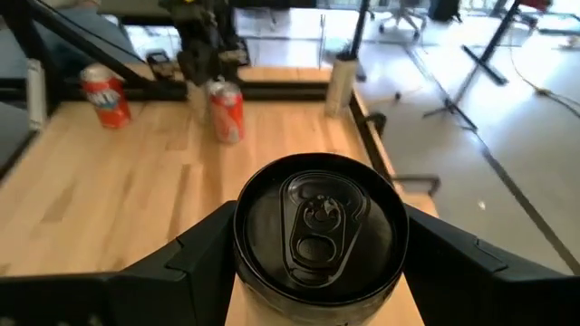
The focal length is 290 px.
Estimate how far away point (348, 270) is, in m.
0.09
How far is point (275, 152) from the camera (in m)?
0.66
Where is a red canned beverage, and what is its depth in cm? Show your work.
Pixel: (101, 84)
Opposite edges: (94, 65), (118, 127)
Size in pixels = sqrt((118 - 94)^2 + (127 - 65)^2) = 66 px
Real size ≈ 13.6 cm
Depth = focal length * real size / size in pixels = 290 * 13.6 / 66 = 59.8 cm
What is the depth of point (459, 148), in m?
2.04
